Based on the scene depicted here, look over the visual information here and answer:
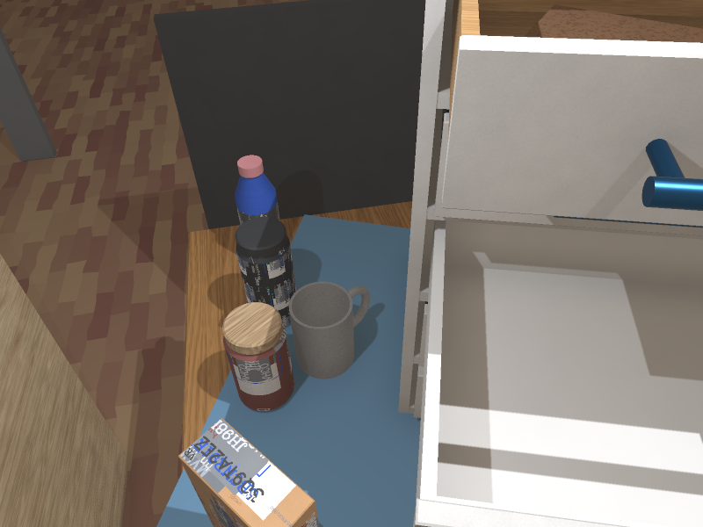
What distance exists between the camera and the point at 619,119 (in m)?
0.210

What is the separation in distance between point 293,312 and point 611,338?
317mm

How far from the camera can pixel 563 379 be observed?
0.389m

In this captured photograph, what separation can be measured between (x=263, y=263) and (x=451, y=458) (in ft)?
1.031

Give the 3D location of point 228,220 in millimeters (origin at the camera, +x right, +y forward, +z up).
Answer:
(-252, 1134, 89)

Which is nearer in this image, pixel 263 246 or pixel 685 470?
pixel 685 470

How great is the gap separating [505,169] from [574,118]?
3.3cm

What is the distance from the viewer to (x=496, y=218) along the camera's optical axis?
1.243 ft

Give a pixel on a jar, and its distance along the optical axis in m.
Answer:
(266, 263), 0.592 m

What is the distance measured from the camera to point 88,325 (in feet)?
4.877

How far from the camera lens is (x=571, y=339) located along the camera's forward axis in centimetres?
41.4

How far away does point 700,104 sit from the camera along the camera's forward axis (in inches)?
7.94

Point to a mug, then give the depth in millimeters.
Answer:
(329, 342), 576 millimeters

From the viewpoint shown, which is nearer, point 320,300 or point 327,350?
point 327,350

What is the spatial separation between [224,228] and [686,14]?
610mm

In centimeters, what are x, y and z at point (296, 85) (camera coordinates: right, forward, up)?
(-9.6, 96.5, 31.1)

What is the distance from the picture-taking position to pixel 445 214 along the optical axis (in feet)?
1.257

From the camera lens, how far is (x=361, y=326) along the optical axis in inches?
26.53

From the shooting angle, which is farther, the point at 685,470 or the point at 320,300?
the point at 320,300
